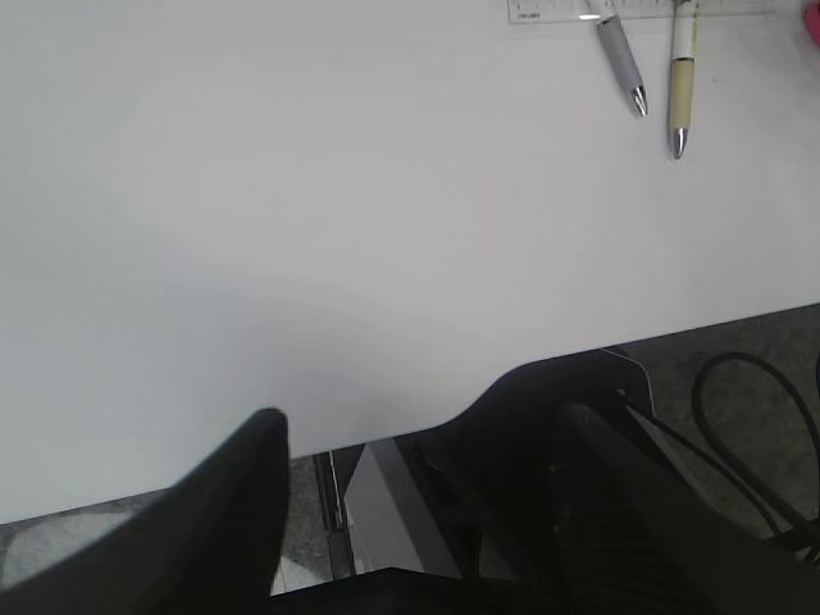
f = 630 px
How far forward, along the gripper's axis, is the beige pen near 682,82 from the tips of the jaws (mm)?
Around 271 millimetres forward.

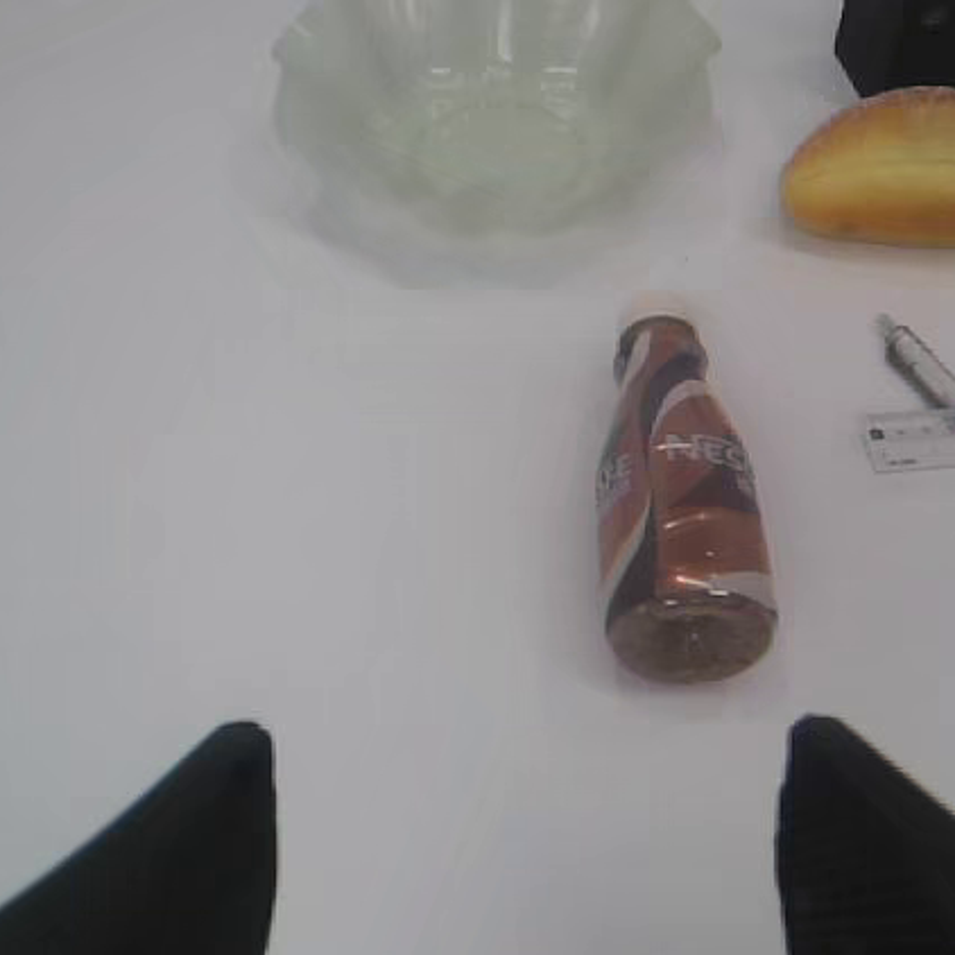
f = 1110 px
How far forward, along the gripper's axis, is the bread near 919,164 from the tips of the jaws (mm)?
Around 406 millimetres forward.

